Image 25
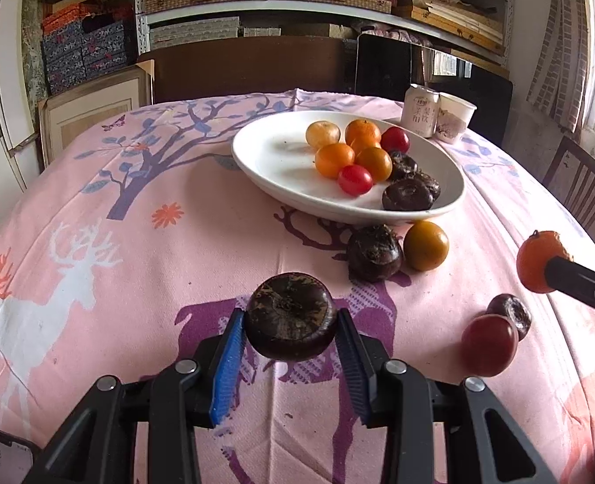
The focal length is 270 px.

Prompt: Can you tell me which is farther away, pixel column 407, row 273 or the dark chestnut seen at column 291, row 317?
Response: For pixel column 407, row 273 versus the dark chestnut seen at column 291, row 317, the deeper object is pixel column 407, row 273.

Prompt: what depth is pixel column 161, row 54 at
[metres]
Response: From the viewpoint of this photo, pixel column 161, row 54 is 0.834 m away.

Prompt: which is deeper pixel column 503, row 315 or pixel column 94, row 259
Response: For pixel column 503, row 315 versus pixel column 94, row 259, the deeper object is pixel column 94, row 259.

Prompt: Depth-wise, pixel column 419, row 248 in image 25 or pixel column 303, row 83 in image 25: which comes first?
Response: Between pixel column 303, row 83 in image 25 and pixel column 419, row 248 in image 25, the nearer to the camera turns out to be pixel column 419, row 248 in image 25.

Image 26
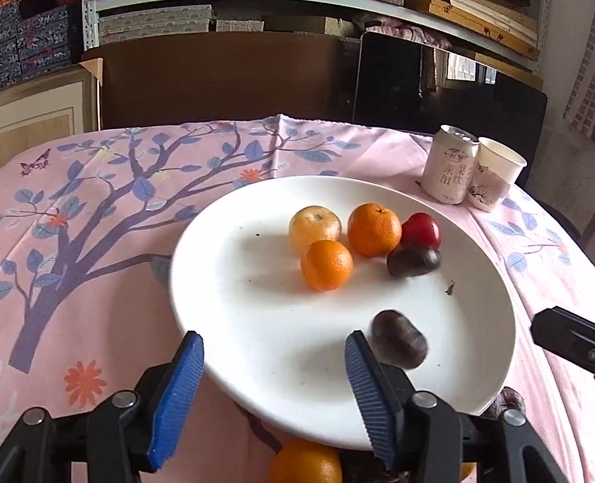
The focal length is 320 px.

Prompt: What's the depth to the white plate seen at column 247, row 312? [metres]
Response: The distance from the camera to the white plate seen at column 247, row 312 comes out to 0.209 m.

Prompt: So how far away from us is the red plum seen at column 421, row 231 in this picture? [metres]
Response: Relative to the camera, the red plum seen at column 421, row 231 sits at a depth of 0.257 m.

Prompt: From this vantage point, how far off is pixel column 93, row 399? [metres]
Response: Measured from the camera, pixel column 93, row 399 is 0.145 m away.

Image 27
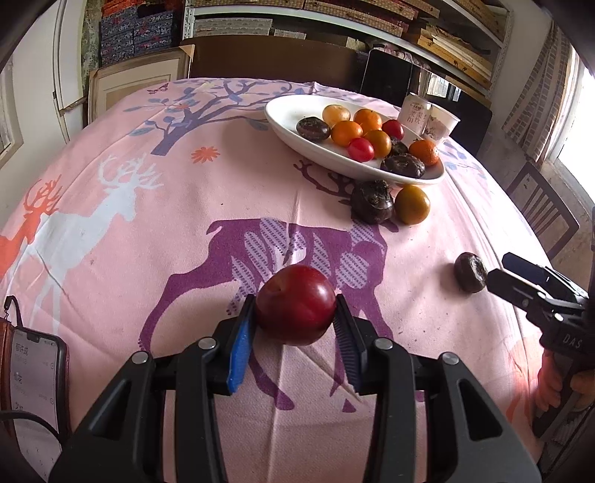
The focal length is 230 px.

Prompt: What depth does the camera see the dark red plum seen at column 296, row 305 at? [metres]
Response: The estimated depth of the dark red plum seen at column 296, row 305 from the camera is 0.099 m.

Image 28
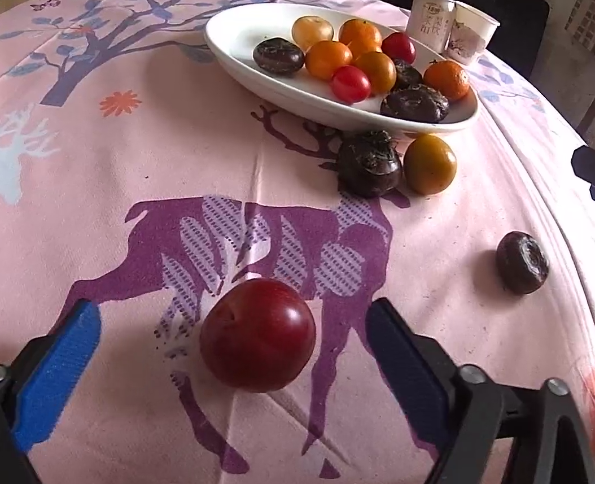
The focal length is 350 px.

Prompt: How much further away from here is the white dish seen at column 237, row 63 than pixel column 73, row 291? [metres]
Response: The additional distance from the camera to the white dish seen at column 237, row 63, beyond pixel column 73, row 291, is 0.072 m.

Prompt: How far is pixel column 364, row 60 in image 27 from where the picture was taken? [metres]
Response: Pixel column 364, row 60 in image 27 is at a depth of 0.821 m.

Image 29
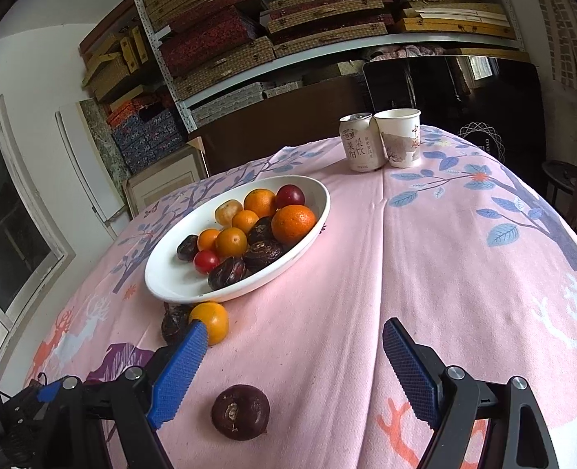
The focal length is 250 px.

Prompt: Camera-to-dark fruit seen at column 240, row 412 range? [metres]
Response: Along the camera's viewing axis, the dark fruit seen at column 240, row 412 is 0.126 m out.

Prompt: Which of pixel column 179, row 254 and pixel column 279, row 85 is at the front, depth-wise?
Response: For pixel column 179, row 254 versus pixel column 279, row 85, closer to the camera is pixel column 179, row 254.

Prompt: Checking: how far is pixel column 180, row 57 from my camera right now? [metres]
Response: The range from the camera to pixel column 180, row 57 is 0.897 m.

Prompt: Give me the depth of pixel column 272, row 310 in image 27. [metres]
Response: Pixel column 272, row 310 in image 27 has a depth from the camera of 0.100 m.

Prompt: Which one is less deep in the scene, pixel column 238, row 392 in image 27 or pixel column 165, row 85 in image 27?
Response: Looking at pixel column 238, row 392 in image 27 and pixel column 165, row 85 in image 27, the camera sits closer to pixel column 238, row 392 in image 27.

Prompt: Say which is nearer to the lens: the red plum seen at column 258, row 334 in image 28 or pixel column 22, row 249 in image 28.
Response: Checking the red plum seen at column 258, row 334 in image 28 against pixel column 22, row 249 in image 28, the one with less depth is the red plum seen at column 258, row 334 in image 28.

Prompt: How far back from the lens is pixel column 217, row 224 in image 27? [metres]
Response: The camera sees pixel column 217, row 224 in image 27 at a depth of 0.167 m.

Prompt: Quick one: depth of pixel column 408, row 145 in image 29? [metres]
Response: The camera sees pixel column 408, row 145 in image 29 at a depth of 0.325 m.

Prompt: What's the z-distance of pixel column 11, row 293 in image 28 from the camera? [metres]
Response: In camera coordinates, pixel column 11, row 293 in image 28 has a depth of 0.119 m.

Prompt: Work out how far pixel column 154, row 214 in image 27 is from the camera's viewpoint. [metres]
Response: Along the camera's viewing axis, pixel column 154, row 214 in image 27 is 0.162 m out.

